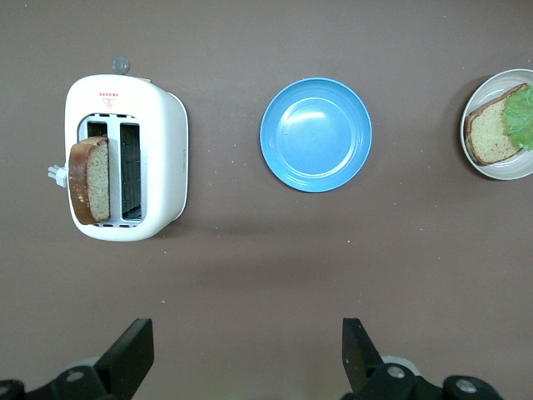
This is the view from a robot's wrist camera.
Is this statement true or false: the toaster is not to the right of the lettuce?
true
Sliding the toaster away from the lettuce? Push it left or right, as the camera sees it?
left
